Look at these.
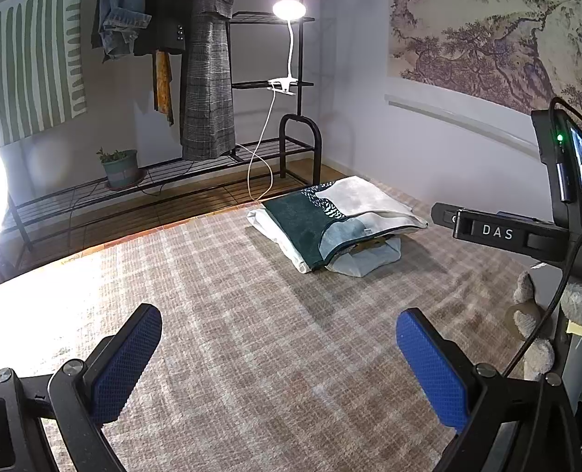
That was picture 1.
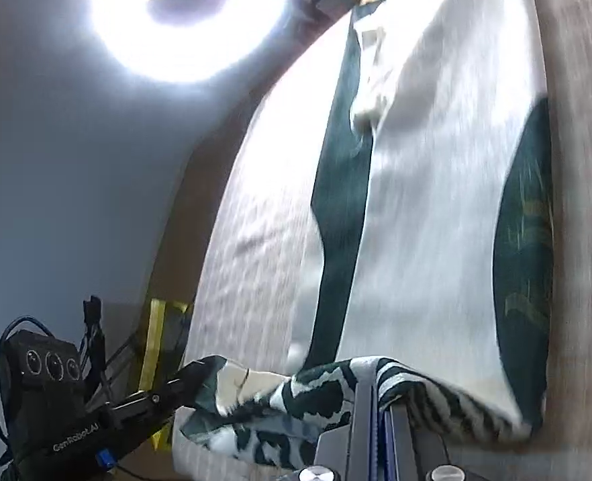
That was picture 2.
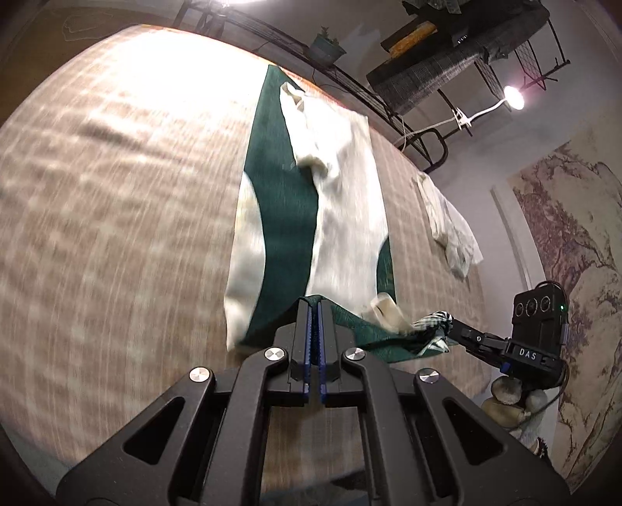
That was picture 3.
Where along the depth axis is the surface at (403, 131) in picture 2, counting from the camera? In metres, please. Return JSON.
{"result_m": 0.258}
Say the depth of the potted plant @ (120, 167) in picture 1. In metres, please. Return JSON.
{"result_m": 0.889}
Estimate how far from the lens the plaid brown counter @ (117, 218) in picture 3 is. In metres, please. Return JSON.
{"result_m": 0.148}
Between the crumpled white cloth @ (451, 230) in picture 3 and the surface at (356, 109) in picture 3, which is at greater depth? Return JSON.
{"result": "surface at (356, 109) in picture 3"}
